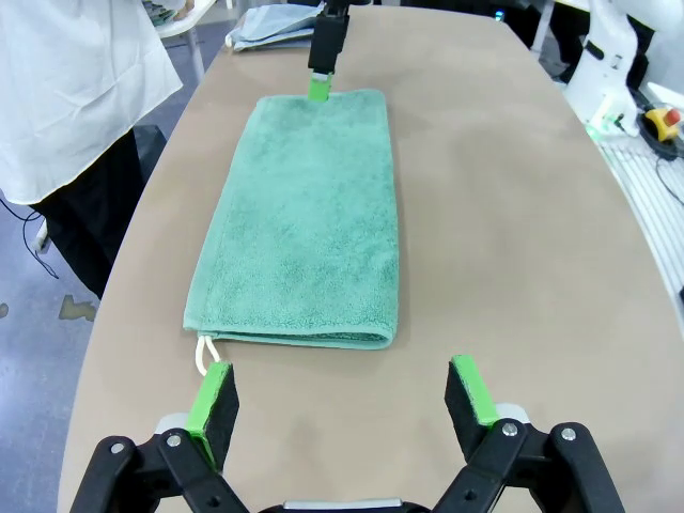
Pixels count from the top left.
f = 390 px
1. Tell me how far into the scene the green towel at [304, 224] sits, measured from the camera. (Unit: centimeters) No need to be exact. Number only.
37
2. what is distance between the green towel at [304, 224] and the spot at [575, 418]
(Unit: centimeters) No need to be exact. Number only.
30
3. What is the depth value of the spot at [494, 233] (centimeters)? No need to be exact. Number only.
37
